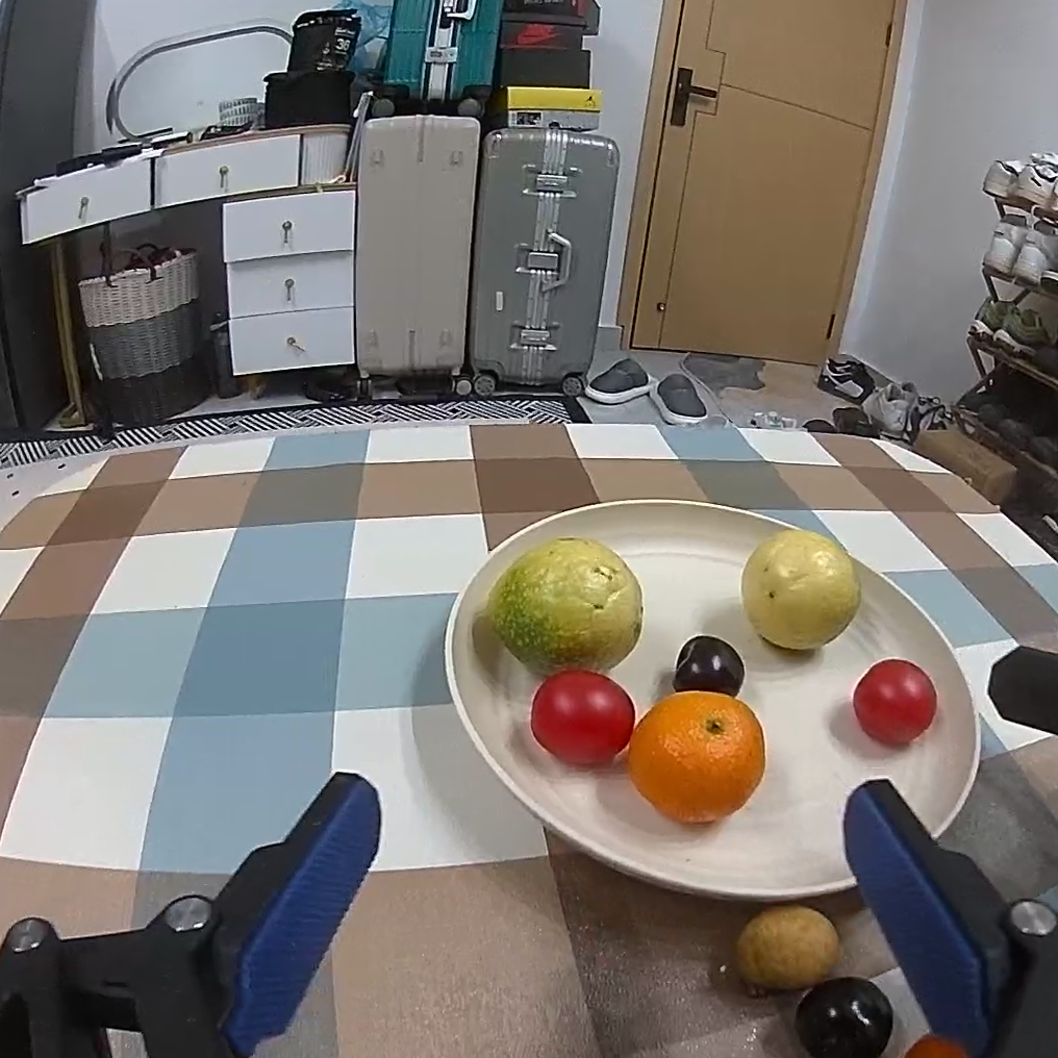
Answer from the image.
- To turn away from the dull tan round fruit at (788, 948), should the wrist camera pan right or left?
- left
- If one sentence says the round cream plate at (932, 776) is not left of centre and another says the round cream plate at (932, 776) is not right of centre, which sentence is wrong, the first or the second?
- the second
